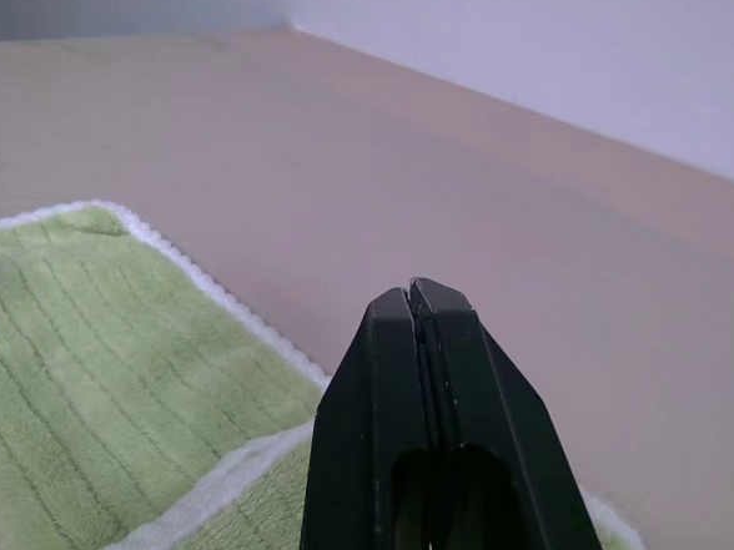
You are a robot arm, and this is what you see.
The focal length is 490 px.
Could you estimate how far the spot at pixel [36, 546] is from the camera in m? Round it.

0.15

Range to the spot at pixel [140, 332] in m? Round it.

0.22

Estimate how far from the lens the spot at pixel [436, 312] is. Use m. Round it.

0.08

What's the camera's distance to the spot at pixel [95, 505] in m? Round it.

0.16

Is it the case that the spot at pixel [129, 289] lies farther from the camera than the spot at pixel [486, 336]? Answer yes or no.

Yes

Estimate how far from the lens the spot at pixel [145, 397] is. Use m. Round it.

0.19

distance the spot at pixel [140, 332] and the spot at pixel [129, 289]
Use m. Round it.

0.04

